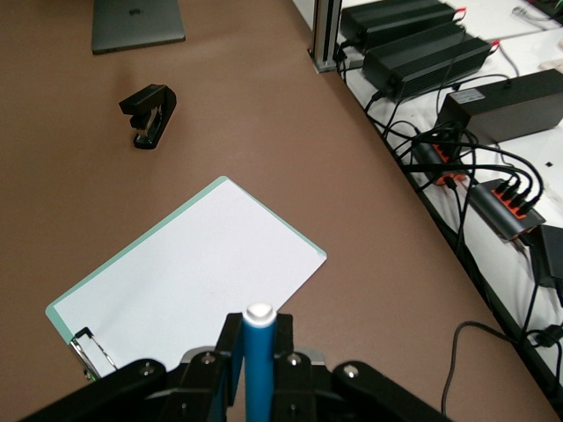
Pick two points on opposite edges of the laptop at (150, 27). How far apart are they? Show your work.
Real span ≈ 22.1 cm
Edge pixels: (92, 27), (183, 27)
Span in the image = 183 − 92 = 91 px
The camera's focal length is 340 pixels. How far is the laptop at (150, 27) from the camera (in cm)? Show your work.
Depth = focal length × real span ÷ span in the image = 340 × 22.1 ÷ 91 = 82.6 cm
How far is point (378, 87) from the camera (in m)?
0.697
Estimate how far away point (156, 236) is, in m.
0.494
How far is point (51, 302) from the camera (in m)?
0.437
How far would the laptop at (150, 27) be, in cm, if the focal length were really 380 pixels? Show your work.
Depth = focal length × real span ÷ span in the image = 380 × 22.1 ÷ 91 = 92.3 cm
